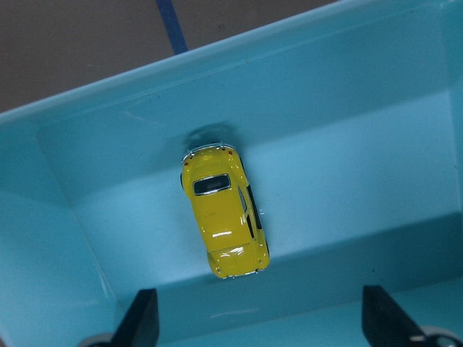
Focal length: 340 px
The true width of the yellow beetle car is five centimetres.
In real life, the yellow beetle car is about eleven centimetres long.
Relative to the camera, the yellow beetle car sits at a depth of twenty-three centimetres.
